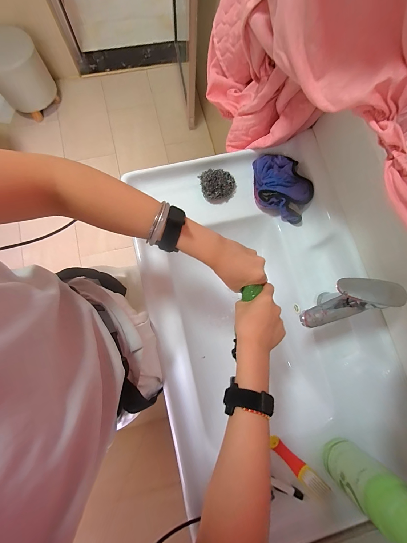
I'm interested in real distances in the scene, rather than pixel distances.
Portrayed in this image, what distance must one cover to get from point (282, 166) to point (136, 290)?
50.1 cm

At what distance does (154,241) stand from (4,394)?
21.2cm

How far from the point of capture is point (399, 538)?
1.083 feet

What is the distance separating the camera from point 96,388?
25.3 centimetres

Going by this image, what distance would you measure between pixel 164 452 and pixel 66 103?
199.0 cm

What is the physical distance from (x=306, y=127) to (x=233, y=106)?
0.204 meters

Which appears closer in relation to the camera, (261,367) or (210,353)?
(261,367)

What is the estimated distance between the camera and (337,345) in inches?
20.97

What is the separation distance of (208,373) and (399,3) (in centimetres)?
62.2

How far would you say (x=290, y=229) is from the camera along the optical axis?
589 mm

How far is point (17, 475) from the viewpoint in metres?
0.152

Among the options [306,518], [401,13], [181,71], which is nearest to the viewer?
[401,13]

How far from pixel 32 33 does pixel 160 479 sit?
2.304 meters

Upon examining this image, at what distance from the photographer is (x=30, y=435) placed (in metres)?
0.170

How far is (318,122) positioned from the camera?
551 mm

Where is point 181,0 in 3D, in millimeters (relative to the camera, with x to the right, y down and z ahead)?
(-126, -1573, 1386)

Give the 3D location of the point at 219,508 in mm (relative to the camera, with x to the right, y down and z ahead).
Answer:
(15, 219, 221)

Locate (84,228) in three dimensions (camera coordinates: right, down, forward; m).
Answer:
(-0.606, -0.219, 1.211)

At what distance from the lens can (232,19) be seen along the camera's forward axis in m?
0.506

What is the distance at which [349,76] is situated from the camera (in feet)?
0.970

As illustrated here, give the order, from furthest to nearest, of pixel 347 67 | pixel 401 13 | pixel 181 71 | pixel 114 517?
1. pixel 181 71
2. pixel 114 517
3. pixel 347 67
4. pixel 401 13

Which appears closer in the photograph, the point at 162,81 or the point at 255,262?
the point at 255,262

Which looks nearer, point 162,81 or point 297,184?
point 297,184
